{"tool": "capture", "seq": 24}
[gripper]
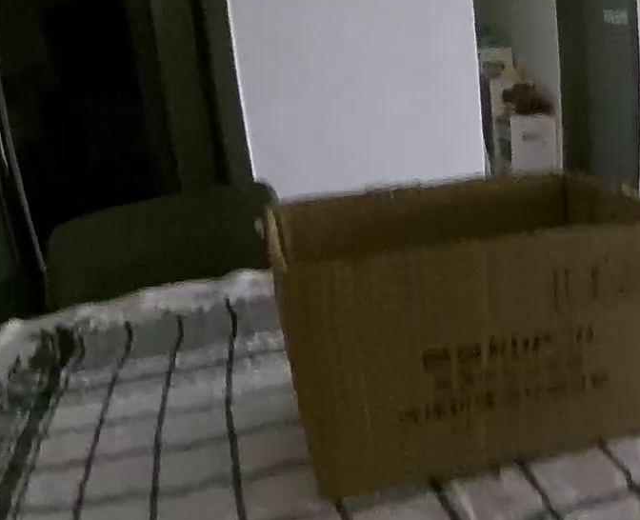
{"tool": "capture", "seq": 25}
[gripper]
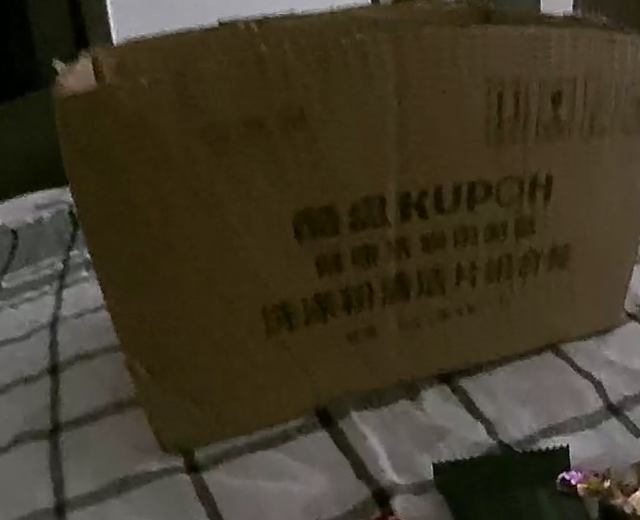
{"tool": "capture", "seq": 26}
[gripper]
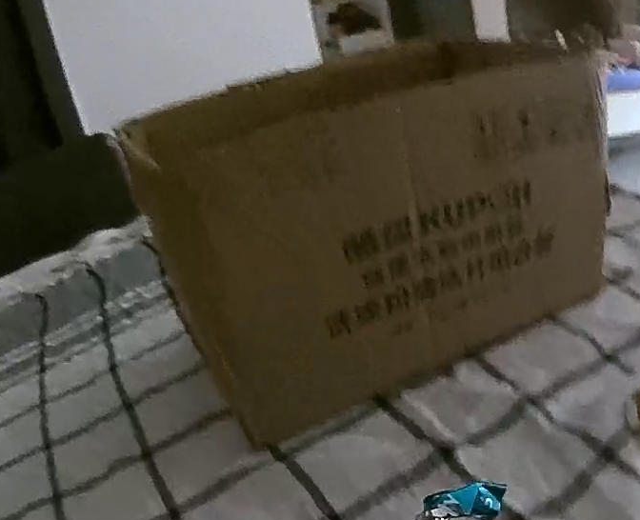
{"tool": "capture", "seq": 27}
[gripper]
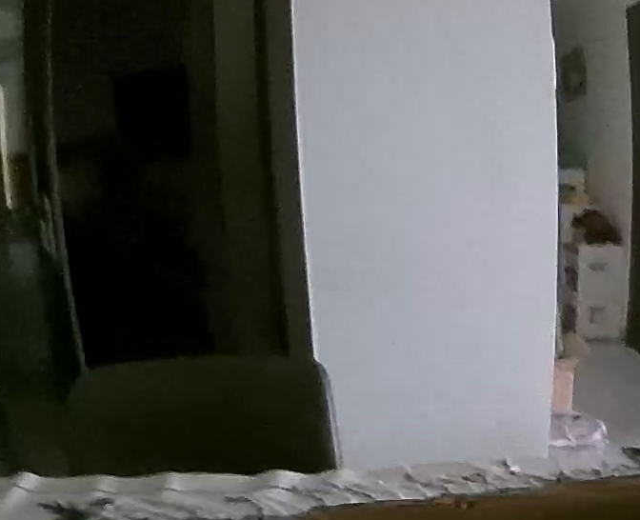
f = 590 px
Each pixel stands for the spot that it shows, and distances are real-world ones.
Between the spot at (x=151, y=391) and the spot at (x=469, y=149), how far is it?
Looks like 89.3 cm.
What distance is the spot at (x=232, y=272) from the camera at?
157.2 cm.
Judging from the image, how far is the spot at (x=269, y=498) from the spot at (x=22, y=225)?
Roughly 128.6 cm.
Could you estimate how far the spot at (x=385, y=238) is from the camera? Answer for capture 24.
Close to 42.0 cm.
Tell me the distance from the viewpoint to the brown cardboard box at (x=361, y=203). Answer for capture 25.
Depth: 19.5 cm.
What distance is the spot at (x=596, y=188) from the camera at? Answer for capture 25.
Its depth is about 21.9 cm.
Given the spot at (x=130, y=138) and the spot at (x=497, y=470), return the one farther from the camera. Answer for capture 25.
The farther one is the spot at (x=497, y=470).
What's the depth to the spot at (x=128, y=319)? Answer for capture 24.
Around 67.4 cm.
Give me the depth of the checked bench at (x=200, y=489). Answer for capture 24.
I'd say 35.7 cm.
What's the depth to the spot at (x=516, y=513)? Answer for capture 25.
Close to 17.1 cm.
